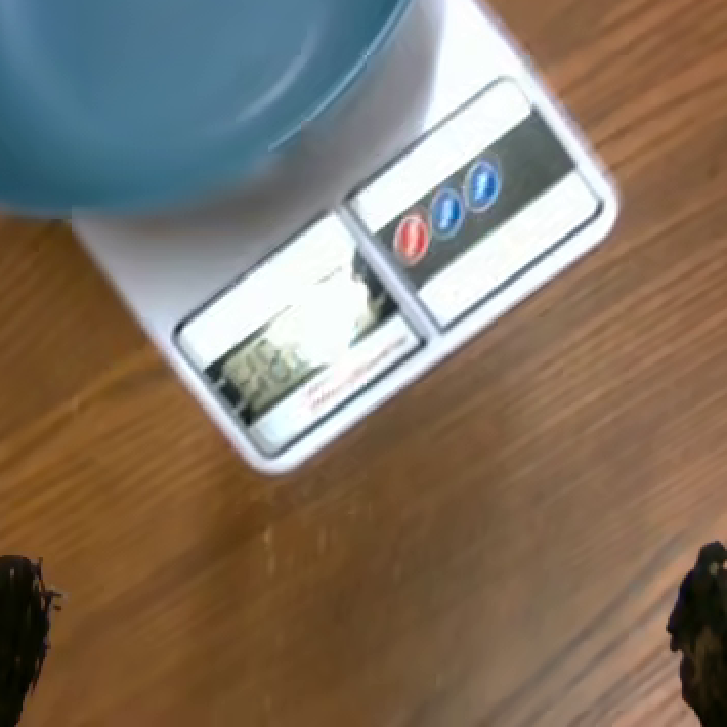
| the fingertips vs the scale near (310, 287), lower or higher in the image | lower |
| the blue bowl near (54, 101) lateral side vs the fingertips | left |
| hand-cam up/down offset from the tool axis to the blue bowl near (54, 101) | 2.1 inches up |
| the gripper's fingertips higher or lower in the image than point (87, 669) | higher |
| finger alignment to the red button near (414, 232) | 0.6 inches right / 0.5 inches up |
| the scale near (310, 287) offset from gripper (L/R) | 0.7 inches left |
